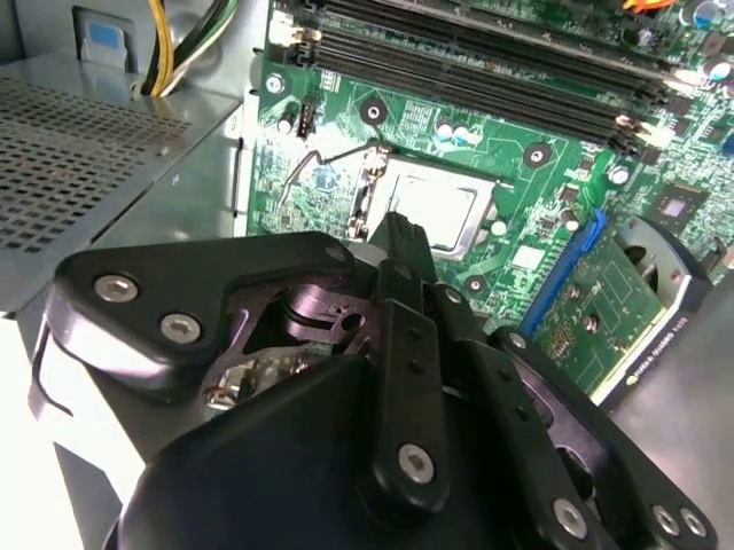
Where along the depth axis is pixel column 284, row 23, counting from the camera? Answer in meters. 0.168 m
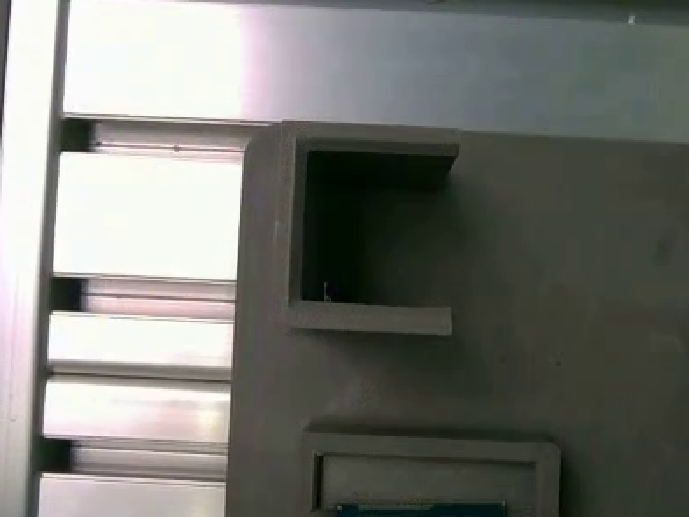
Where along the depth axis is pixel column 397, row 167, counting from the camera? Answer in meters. 0.144 m
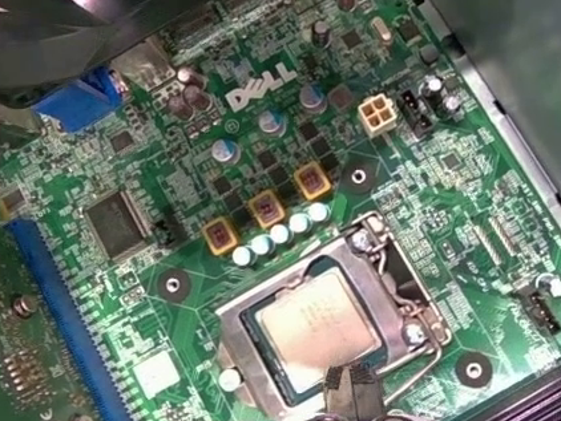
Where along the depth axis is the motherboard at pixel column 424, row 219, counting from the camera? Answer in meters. 0.180 m
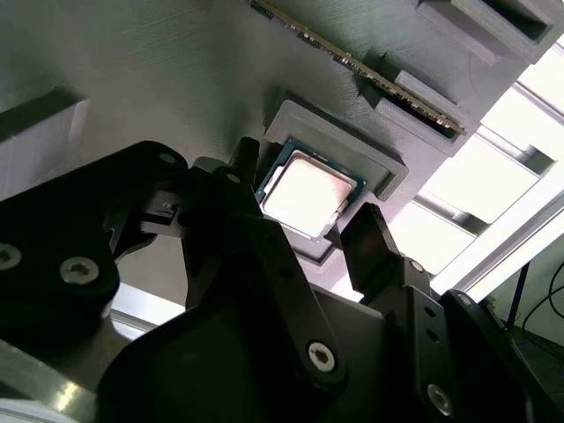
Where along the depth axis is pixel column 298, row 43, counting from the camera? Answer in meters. 0.126 m
